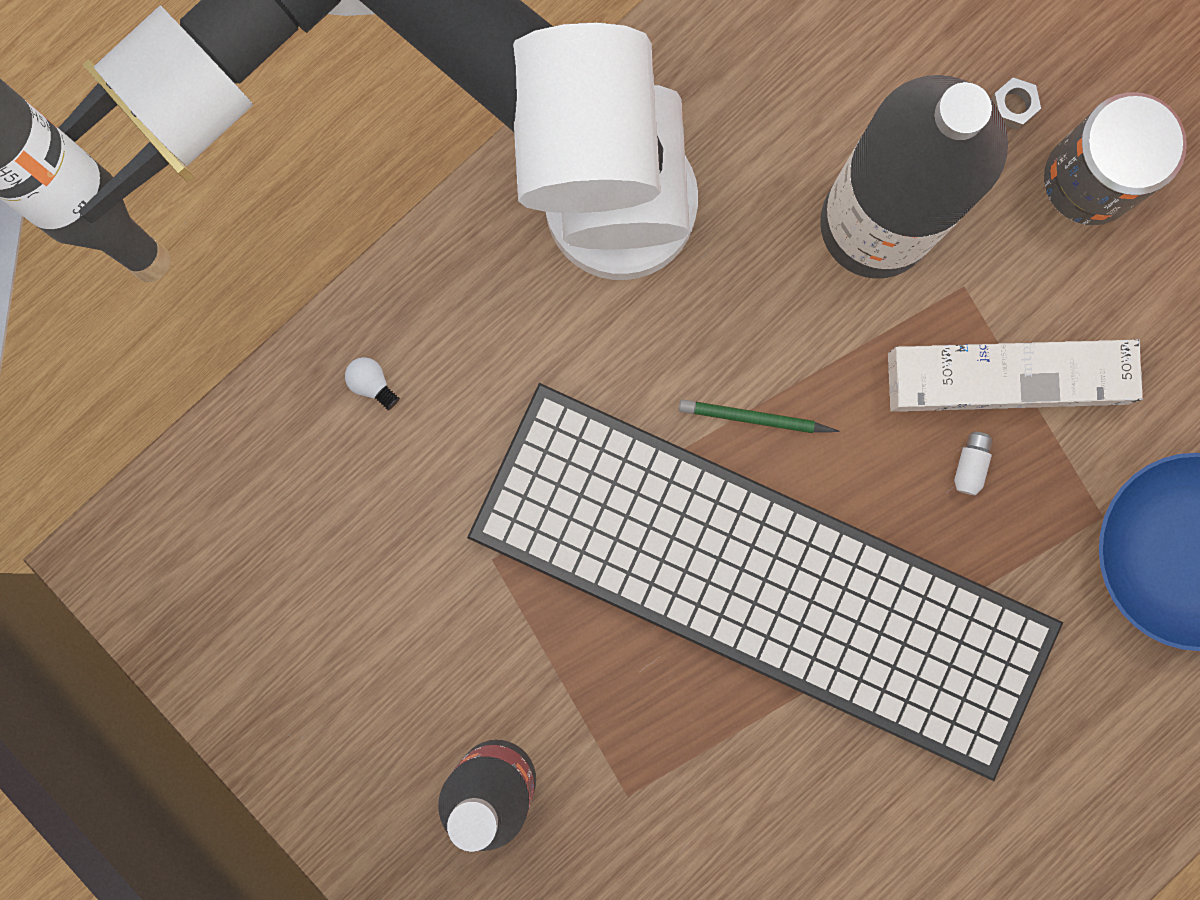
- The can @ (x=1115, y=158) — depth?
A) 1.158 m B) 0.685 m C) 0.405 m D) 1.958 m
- A
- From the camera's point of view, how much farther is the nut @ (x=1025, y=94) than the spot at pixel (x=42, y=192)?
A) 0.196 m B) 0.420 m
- A
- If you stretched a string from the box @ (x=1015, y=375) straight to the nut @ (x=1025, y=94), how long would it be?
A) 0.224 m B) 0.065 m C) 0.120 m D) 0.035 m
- A
